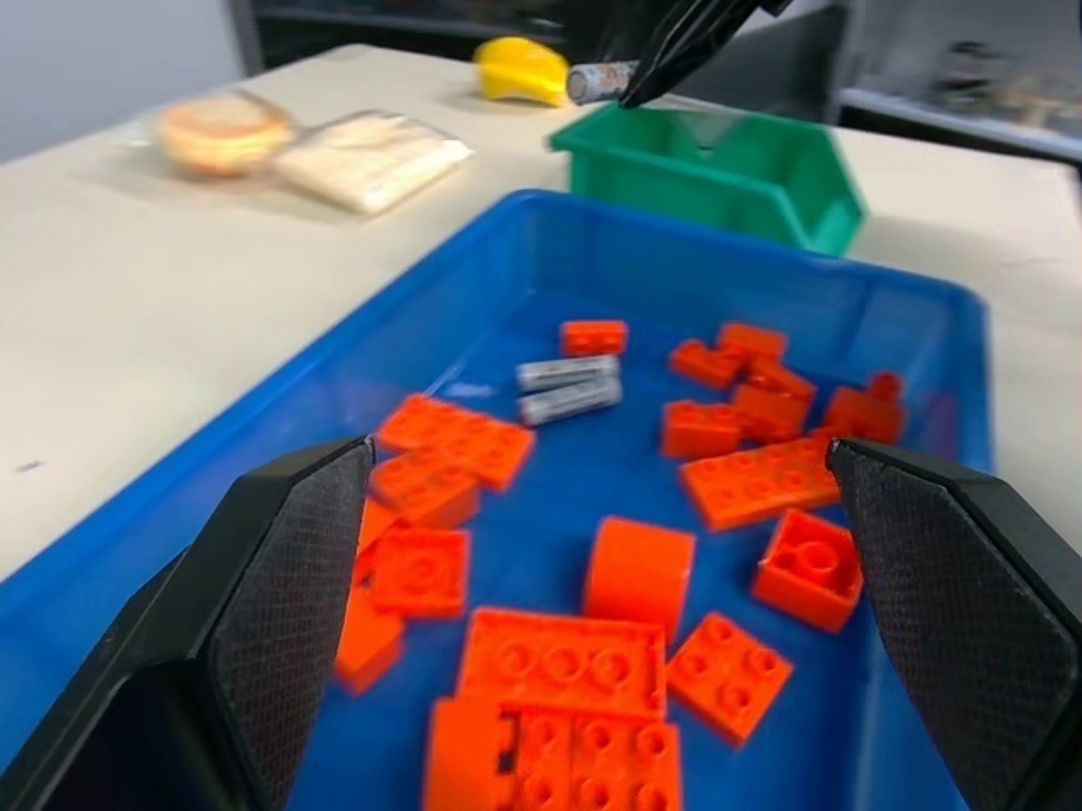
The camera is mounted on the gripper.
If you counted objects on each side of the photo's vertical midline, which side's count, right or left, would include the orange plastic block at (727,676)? right
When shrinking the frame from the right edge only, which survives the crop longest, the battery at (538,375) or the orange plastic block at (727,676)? the battery
